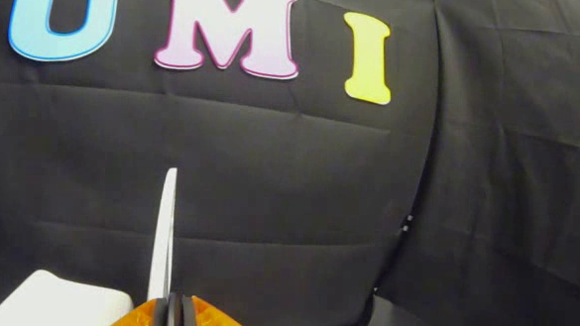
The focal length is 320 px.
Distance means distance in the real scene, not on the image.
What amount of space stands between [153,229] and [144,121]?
0.953ft

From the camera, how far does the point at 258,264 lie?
2.668ft

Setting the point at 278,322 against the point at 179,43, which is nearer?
the point at 179,43

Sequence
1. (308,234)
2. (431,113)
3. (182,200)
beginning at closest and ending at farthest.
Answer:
(182,200), (308,234), (431,113)

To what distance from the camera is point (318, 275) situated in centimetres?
91.5

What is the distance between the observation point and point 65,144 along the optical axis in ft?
1.923

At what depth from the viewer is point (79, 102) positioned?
1.926ft

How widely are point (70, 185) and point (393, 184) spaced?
2.906 feet

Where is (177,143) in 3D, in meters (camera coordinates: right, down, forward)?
(-0.245, -0.052, 0.686)

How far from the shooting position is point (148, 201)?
0.677 m

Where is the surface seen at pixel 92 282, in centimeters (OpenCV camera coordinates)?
(-47.3, 35.6, 65.3)

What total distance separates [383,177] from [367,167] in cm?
7.7

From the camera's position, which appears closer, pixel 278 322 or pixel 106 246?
pixel 106 246

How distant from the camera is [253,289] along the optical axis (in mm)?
826

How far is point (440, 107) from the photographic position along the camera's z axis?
101.5 centimetres

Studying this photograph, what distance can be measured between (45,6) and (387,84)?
938 millimetres

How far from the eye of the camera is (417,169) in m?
1.015

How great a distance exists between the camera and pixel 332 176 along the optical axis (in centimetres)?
85.9

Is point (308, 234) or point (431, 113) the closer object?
point (308, 234)

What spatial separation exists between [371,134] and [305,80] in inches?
10.03

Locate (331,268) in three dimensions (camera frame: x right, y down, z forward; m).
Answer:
(0.142, 0.351, 0.930)

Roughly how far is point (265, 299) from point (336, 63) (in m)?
0.759

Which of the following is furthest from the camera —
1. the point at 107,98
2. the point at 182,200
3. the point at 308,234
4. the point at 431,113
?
the point at 431,113
